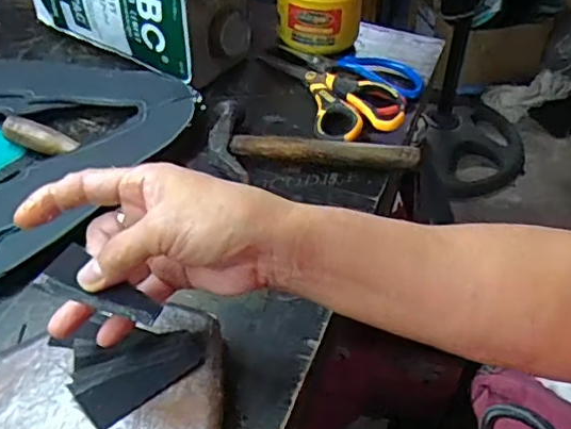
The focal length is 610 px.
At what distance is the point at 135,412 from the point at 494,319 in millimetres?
210

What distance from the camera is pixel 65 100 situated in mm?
593

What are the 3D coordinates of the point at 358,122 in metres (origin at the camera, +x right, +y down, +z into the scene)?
(0.069, -0.086, 0.568)

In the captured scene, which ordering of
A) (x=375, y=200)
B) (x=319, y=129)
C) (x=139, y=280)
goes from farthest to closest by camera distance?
(x=319, y=129) → (x=375, y=200) → (x=139, y=280)

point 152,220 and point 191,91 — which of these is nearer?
point 152,220

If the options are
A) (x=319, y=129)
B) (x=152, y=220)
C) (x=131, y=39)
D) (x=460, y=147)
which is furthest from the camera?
(x=460, y=147)

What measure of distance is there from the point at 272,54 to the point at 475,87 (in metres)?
1.27

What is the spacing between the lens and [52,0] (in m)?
0.68

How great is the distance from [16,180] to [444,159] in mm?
1247

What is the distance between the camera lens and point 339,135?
560 mm

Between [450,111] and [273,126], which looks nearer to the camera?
[273,126]

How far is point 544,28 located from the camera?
1.69m

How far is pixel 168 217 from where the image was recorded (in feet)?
1.04

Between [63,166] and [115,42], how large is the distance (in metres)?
0.20

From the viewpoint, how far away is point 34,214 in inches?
13.96

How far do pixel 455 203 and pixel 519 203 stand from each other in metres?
0.18

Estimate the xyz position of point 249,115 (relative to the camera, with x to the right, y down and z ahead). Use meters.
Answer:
(-0.035, -0.097, 0.599)

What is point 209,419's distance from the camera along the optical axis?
356 millimetres

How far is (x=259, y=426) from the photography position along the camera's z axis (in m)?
0.37

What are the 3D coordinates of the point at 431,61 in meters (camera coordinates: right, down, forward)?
(0.165, -0.173, 0.676)

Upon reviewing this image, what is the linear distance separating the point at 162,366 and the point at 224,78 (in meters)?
0.36

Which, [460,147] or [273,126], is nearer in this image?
[273,126]

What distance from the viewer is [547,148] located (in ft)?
5.52
